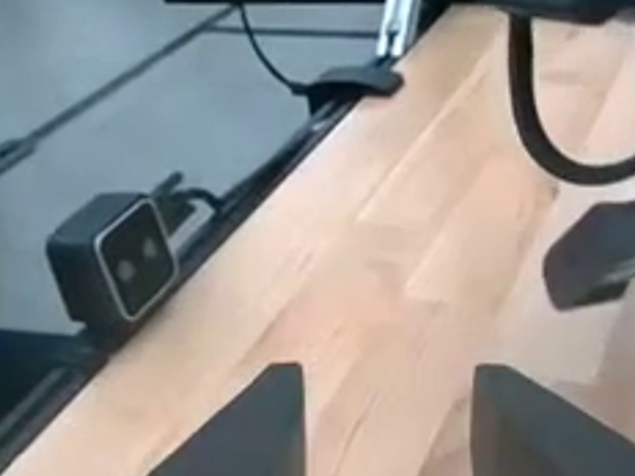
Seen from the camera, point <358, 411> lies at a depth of 34 cm.
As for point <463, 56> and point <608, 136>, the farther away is point <463, 56>.
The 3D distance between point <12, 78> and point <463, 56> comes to 295 cm.
